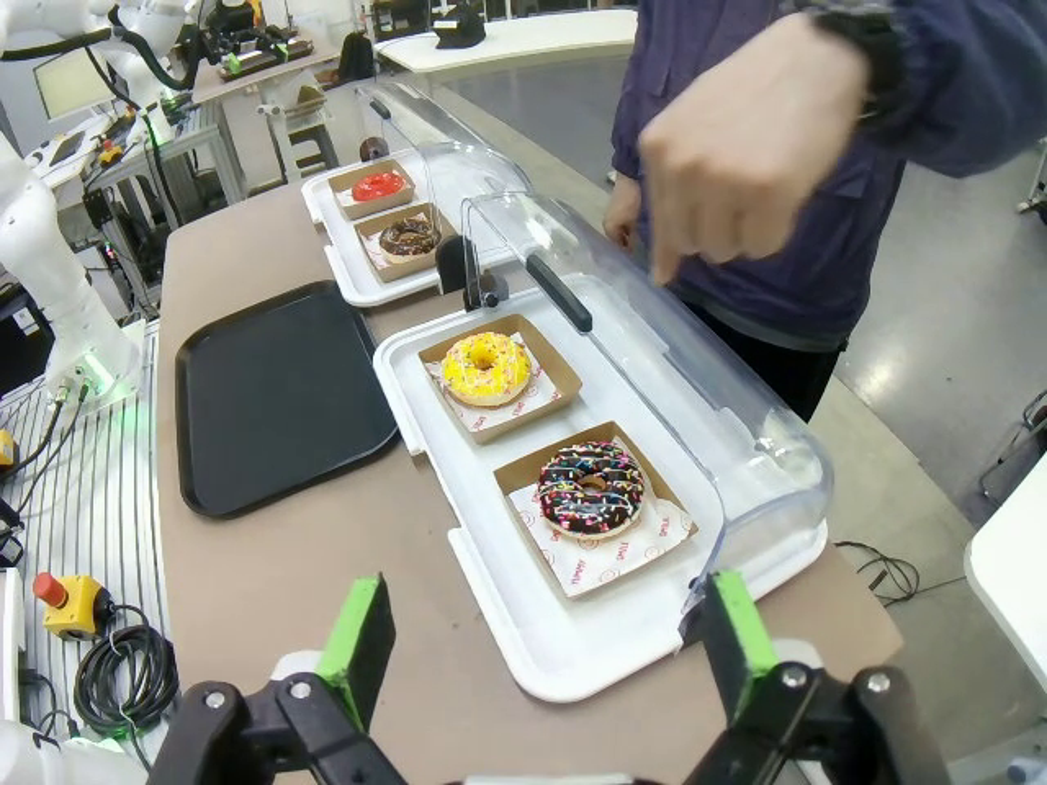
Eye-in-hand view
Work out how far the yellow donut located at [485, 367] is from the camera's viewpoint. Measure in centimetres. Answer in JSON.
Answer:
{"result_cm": 64.6}
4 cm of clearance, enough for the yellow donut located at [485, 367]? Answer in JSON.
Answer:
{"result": false}
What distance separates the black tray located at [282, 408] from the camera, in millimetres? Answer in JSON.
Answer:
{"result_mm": 689}
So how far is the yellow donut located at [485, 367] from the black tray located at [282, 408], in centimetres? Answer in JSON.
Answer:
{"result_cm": 25.7}
